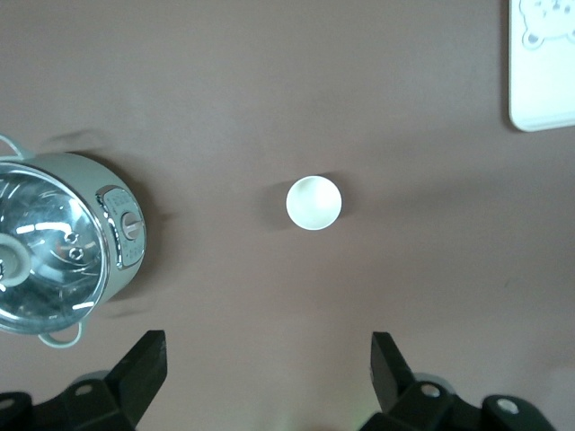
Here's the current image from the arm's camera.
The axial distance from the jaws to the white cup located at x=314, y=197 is 36.8cm.
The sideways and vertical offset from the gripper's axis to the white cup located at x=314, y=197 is 4.7cm right and 6.2cm up.
